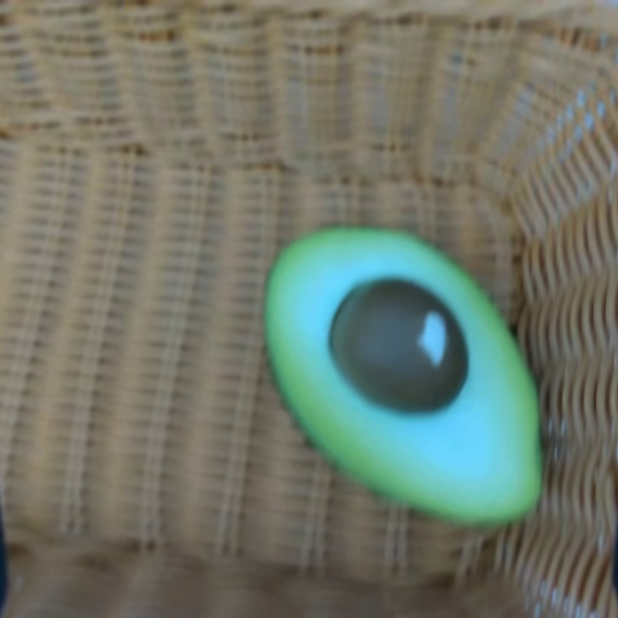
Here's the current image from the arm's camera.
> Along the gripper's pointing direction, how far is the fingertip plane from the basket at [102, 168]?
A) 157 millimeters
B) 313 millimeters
A
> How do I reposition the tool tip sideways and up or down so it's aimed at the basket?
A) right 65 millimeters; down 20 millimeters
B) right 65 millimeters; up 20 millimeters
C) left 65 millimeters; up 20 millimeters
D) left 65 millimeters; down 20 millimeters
C
